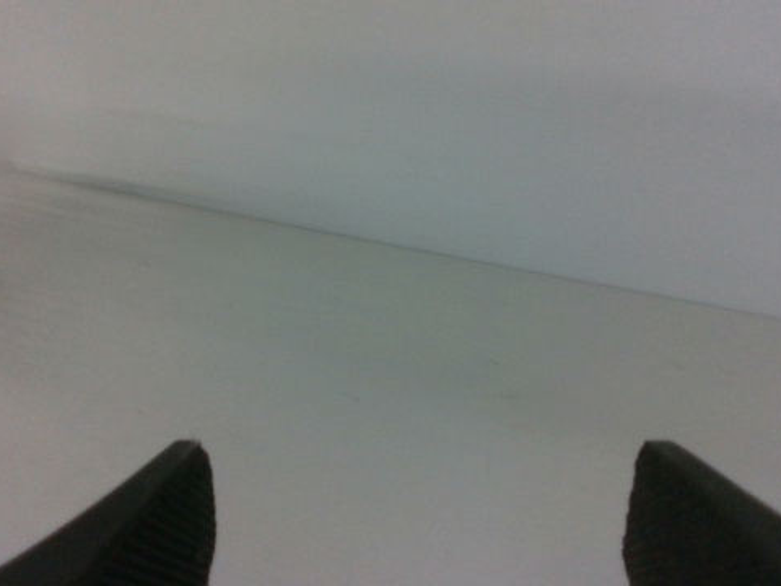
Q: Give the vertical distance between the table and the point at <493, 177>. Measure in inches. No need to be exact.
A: 3 in
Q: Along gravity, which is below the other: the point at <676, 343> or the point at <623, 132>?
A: The point at <676, 343>
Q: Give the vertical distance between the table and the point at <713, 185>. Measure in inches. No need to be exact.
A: 4 in
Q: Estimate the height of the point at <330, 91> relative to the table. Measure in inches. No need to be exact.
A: 5 in
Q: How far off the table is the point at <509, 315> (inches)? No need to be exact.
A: 0 in
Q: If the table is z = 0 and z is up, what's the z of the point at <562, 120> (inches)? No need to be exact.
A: 5 in
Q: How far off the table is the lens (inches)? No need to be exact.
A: 14 in
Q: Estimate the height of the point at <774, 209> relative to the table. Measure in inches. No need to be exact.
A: 3 in
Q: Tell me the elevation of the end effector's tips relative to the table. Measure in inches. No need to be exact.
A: 10 in
